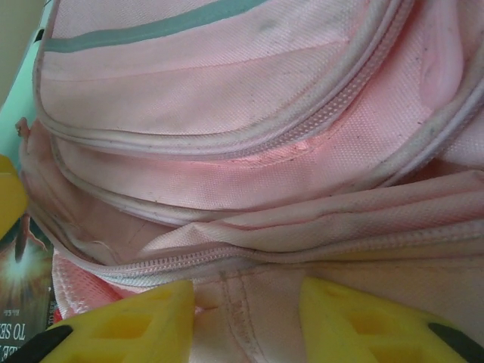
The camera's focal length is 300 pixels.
[INFO] the bag @ (228, 91) L-R distance from jaws: left 7 millimeters
[INFO] the bag @ (228, 91) approach-axis distance ahead of gripper: 39 millimeters
[INFO] Up/down (gripper camera) from the gripper's centerline to the bag @ (228, 91): up
